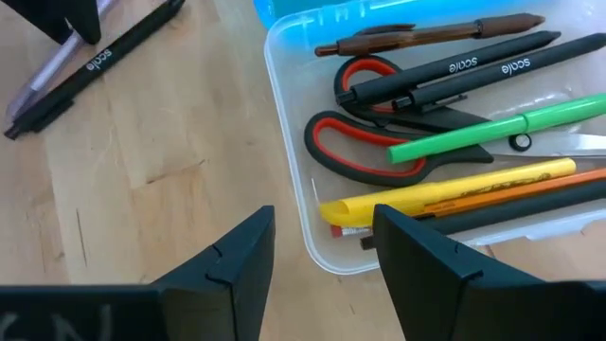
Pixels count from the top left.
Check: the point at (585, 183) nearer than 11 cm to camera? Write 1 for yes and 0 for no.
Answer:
0
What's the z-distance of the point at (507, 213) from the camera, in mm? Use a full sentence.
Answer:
The point at (507, 213) is at a depth of 153 mm.
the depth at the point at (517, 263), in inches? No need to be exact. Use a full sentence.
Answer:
Seen from the camera, the point at (517, 263) lies at a depth of 6 in.
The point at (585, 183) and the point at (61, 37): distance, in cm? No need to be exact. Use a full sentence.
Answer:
The Euclidean distance from the point at (585, 183) to the point at (61, 37) measures 33 cm.
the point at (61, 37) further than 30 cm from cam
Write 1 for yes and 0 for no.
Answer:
0
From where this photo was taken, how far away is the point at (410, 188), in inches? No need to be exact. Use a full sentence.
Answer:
From the lens, the point at (410, 188) is about 6 in away.
